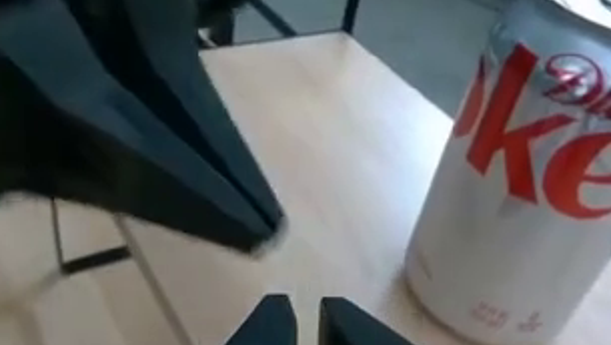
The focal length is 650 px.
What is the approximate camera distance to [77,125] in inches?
5.93

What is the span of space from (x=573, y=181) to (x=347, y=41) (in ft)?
0.843

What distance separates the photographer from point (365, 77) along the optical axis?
398mm

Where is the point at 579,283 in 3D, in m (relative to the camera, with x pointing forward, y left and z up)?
(0.231, -0.095, -0.039)

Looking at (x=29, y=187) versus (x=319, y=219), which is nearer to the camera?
(x=29, y=187)

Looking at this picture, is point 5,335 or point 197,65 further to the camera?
point 5,335

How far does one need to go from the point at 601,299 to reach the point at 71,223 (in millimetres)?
349

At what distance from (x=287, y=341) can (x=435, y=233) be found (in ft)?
0.521

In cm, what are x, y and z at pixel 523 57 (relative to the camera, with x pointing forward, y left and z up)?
(19.1, -6.1, 3.2)

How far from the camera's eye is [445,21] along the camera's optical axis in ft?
9.760

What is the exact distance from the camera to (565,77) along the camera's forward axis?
18.5 centimetres

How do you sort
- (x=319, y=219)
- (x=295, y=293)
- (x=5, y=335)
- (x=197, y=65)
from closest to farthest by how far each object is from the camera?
(x=197, y=65) < (x=295, y=293) < (x=319, y=219) < (x=5, y=335)

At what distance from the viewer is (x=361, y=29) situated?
2786mm

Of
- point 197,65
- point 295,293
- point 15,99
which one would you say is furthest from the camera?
point 295,293

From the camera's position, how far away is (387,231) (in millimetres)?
287

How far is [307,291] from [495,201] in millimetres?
80

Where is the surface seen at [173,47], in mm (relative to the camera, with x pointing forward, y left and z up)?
(170, 35, 32)

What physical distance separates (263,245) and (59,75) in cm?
6.3

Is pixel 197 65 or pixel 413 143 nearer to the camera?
pixel 197 65

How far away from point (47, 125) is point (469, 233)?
0.139 metres

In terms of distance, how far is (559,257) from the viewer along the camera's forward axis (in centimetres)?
21.8

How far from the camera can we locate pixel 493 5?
3.210 meters

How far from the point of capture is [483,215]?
0.710ft
